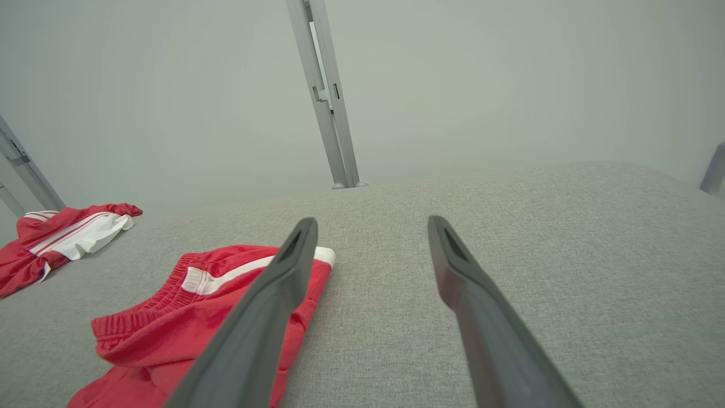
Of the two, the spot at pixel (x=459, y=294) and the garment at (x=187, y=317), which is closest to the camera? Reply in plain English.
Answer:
Weighing the spot at pixel (x=459, y=294) against the garment at (x=187, y=317) for camera distance, the nearer is the spot at pixel (x=459, y=294).
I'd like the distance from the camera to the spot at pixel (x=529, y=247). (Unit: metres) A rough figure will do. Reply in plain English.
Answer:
The spot at pixel (x=529, y=247) lies at roughly 0.27 m from the camera.
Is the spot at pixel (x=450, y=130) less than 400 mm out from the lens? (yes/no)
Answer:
no
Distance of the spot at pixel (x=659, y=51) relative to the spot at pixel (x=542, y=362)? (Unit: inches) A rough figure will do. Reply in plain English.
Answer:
The segment joining the spot at pixel (x=542, y=362) and the spot at pixel (x=659, y=51) has a length of 34 in.
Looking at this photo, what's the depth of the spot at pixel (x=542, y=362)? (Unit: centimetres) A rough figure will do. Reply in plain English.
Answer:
The spot at pixel (x=542, y=362) appears at a camera distance of 6 cm.
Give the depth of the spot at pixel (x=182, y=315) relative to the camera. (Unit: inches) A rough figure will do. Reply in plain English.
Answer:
In this image, the depth of the spot at pixel (x=182, y=315) is roughly 8 in.
